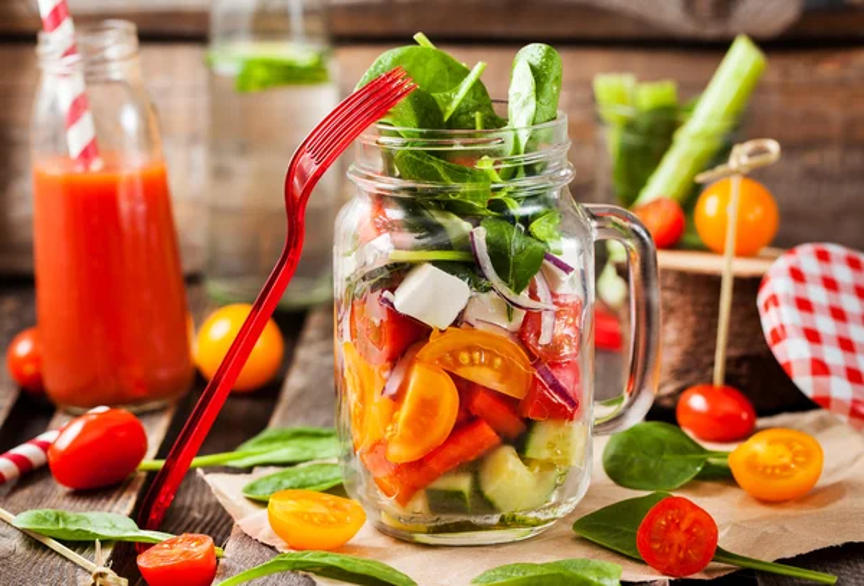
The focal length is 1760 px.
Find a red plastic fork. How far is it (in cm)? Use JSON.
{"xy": [281, 275], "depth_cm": 54.8}
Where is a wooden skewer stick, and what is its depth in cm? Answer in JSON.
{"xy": [736, 173], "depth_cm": 64.4}
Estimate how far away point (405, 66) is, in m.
0.546
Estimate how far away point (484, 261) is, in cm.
52.5
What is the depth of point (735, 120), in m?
0.720
